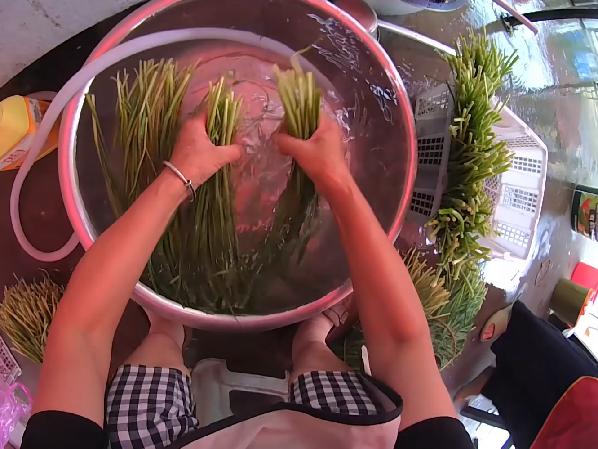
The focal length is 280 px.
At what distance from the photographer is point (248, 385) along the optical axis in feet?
1.874

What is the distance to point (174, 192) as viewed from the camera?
0.298 m

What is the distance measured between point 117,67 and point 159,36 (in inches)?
3.16

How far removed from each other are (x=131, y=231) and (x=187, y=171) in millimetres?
97

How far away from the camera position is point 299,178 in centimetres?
39.3

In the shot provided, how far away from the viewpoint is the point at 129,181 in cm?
33.9

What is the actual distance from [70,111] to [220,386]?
632mm

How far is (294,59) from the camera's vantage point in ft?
1.054

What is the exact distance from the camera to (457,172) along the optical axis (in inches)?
16.45

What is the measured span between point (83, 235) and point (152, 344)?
208 millimetres

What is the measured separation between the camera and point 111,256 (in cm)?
23.6

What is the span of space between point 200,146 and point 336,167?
16.8 cm

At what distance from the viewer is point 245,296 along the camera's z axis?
1.421 feet

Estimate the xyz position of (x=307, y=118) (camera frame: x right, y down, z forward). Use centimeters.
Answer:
(1.5, -13.9, 34.8)

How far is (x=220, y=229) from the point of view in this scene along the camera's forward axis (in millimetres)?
398

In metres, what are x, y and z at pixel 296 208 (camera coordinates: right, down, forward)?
(-0.004, -0.024, 0.410)

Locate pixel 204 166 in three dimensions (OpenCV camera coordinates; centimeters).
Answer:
(-11.2, -7.1, 31.7)

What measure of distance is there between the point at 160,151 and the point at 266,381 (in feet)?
1.857
